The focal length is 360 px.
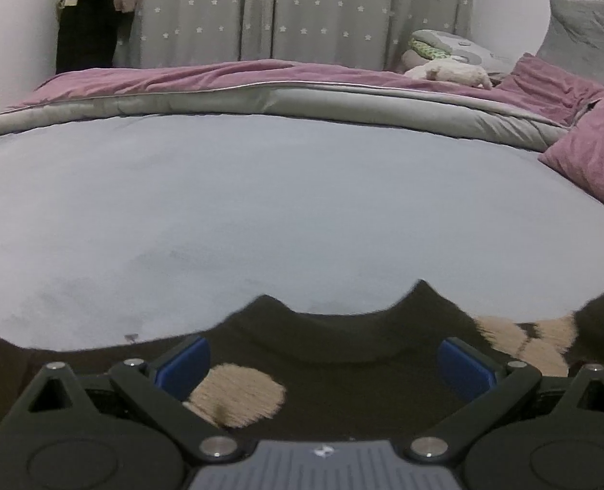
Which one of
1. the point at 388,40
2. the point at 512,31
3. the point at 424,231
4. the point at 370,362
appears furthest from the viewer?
the point at 388,40

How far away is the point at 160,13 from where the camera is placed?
5.959 feet

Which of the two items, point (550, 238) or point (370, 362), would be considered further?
point (550, 238)

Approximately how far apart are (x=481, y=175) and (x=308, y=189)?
0.32 meters

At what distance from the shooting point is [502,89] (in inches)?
45.28

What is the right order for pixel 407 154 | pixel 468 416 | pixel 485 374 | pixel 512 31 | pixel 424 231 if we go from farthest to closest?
pixel 512 31 > pixel 407 154 > pixel 424 231 > pixel 485 374 > pixel 468 416

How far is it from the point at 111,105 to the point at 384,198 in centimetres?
78.0

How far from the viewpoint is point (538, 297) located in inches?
10.71

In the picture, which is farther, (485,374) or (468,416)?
(485,374)

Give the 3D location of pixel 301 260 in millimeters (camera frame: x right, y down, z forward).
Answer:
(0, 13, 307)

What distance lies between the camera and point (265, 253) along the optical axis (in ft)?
1.03

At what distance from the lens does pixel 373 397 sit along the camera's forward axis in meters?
0.18

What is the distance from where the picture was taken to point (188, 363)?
11.5cm

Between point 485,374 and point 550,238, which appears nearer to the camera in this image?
point 485,374

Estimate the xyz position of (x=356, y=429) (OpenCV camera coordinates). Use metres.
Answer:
(0.027, 0.094, 0.164)

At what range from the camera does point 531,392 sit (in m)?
0.07

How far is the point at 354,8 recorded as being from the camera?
6.027ft

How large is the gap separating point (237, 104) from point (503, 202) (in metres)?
0.62

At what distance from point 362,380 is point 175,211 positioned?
279 millimetres

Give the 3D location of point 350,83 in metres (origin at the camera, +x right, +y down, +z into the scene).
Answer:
(0.106, -0.375, 0.765)

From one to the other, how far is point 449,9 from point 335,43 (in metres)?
0.85

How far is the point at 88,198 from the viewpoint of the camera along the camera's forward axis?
403 mm

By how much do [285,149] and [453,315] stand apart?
43.4cm
